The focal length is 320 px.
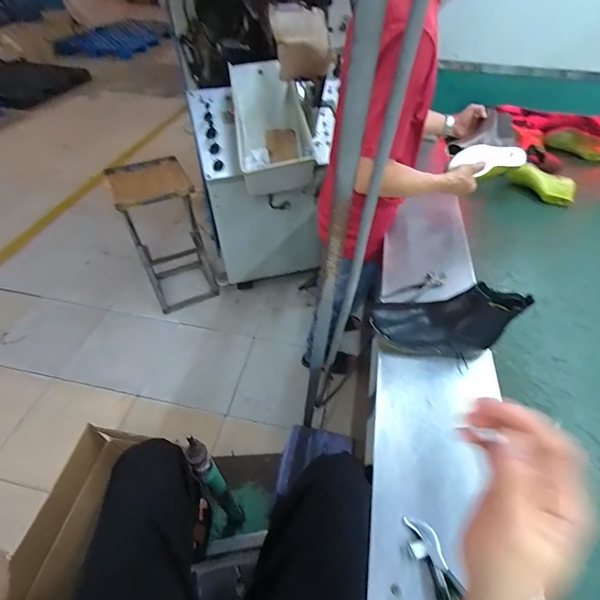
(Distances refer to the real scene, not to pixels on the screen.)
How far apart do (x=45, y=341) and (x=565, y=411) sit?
6.614 feet

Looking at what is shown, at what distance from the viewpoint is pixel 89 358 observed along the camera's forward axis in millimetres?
1569

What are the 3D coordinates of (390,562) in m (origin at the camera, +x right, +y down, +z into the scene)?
(0.125, 0.364, 0.449)

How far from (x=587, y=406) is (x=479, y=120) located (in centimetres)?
85.4

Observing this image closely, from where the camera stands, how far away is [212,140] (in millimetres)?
1256

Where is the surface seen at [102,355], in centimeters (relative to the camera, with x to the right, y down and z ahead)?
(-95.3, 26.7, 156.5)

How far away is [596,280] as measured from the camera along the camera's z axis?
853mm

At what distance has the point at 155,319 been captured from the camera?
1701 mm

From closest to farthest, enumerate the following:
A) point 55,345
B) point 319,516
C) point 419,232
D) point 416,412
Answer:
point 319,516
point 416,412
point 419,232
point 55,345

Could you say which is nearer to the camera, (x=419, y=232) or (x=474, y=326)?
(x=474, y=326)

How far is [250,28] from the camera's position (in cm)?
112.4

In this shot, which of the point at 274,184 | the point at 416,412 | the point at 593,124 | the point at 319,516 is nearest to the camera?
the point at 319,516

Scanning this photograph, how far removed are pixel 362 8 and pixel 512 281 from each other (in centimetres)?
78.5

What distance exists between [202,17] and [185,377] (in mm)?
1466

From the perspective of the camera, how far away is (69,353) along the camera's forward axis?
5.164ft

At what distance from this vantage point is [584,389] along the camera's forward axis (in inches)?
25.87

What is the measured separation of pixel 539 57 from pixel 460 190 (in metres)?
0.804

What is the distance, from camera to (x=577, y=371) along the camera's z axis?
688 millimetres

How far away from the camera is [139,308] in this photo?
66.48 inches

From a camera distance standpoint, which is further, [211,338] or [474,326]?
[211,338]

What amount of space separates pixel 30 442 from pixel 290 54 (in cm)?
166.6

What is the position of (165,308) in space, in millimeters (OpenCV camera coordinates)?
(-727, 47, 1755)

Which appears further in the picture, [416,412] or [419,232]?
[419,232]
